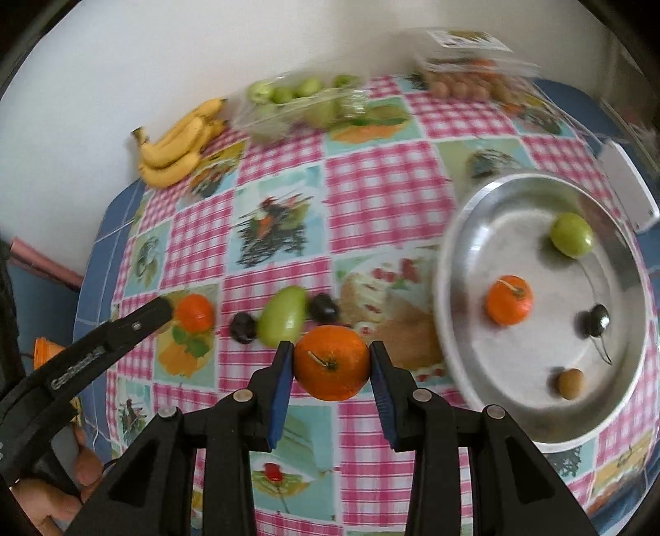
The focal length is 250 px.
How far into the scene is the orange at column 331, row 362, counting from the camera (cm)? Leave out the unit. 10.6
Roughly how far is the point at column 334, row 252 from the orange at column 331, row 362 in the actual scene (cm)? Leave out the unit. 14.0
Tell me whether the point at column 334, row 252 is closer to the camera than the point at column 281, row 400. No.
What distance separates the point at column 191, row 276 from the camera (cm)? Leave out the unit. 28.3
What is the depth value of the point at column 398, row 353 (cm)? Leave out the unit. 18.7
How far away does the point at column 193, row 244 sit from the point where this was shot (cm)? Leave out the unit. 30.2
